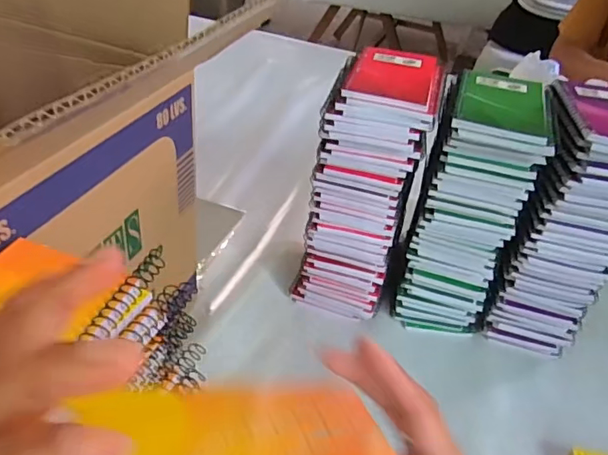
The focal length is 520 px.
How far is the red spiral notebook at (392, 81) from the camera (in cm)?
52.0
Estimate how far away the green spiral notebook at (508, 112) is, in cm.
49.8
